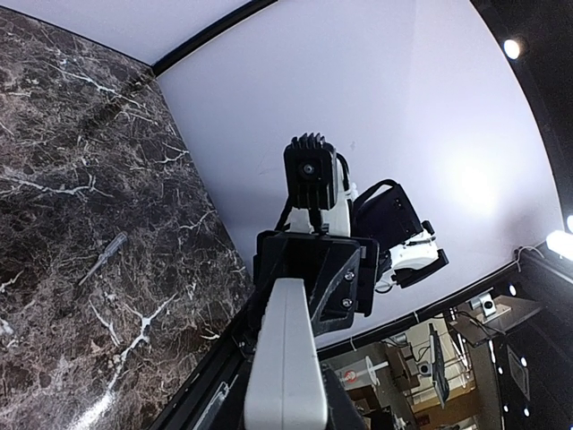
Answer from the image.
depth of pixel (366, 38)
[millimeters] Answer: Pixel (366, 38) sits about 725 mm away.
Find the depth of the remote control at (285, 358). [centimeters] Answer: 8.2 cm from the camera.
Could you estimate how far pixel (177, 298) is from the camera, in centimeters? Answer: Estimated at 49.5 cm.
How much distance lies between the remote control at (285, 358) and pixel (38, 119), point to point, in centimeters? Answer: Approximately 48.0 cm.
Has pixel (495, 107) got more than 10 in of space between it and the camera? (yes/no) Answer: yes
